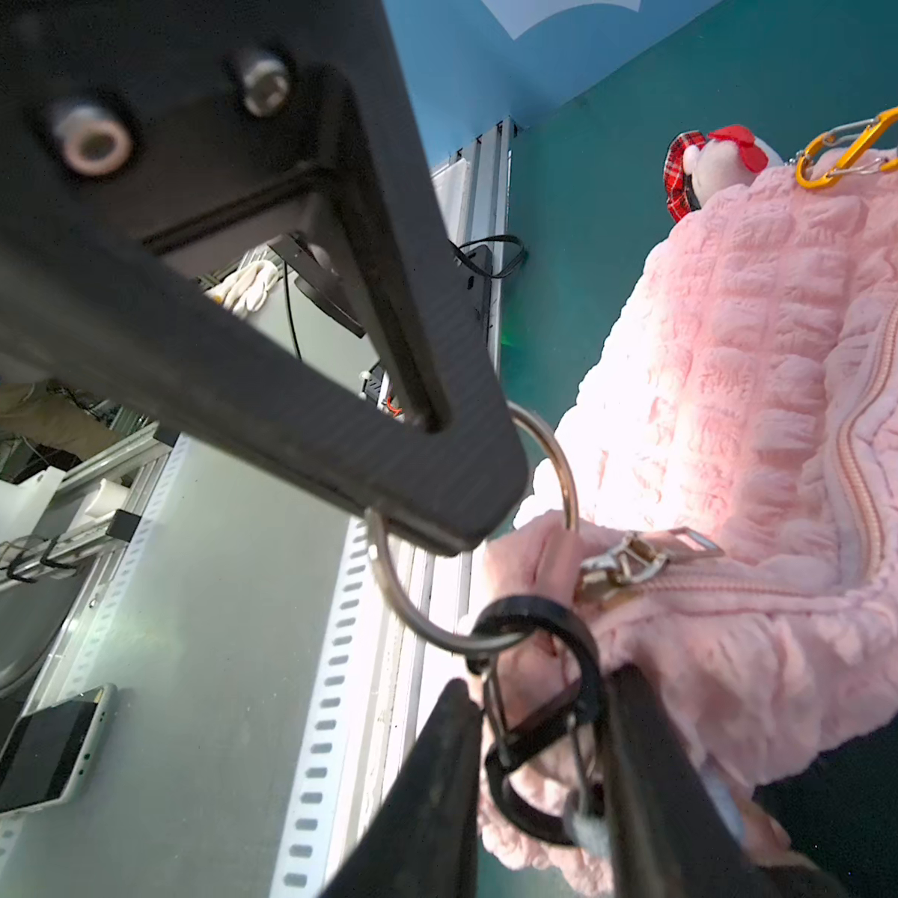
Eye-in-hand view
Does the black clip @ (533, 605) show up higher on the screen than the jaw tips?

yes

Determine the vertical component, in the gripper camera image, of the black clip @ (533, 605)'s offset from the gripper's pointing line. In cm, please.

up: 2.6 cm

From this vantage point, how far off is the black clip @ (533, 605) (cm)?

roughly 8.3 cm

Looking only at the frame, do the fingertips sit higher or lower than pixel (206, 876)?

higher

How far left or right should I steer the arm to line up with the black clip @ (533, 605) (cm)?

left: 0.3 cm

